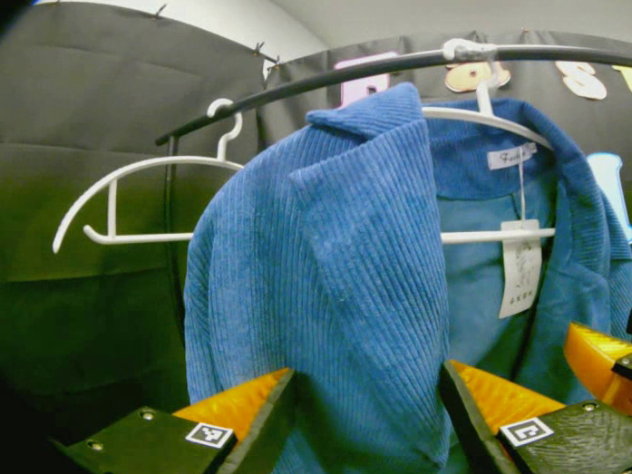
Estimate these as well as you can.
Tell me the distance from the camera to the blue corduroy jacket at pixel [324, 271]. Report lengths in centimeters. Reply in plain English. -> The depth is 12.6 centimeters.
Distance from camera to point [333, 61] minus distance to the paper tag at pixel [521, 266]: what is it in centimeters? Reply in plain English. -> Around 83.0 centimeters, I think.
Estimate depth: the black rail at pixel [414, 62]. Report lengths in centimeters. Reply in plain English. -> Its depth is about 20.7 centimeters.
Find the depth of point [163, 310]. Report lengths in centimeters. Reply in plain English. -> Close to 86.1 centimeters.
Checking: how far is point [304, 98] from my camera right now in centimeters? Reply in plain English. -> The depth is 105.9 centimeters.
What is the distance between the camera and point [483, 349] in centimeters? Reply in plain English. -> Roughly 20.2 centimeters from the viewpoint.
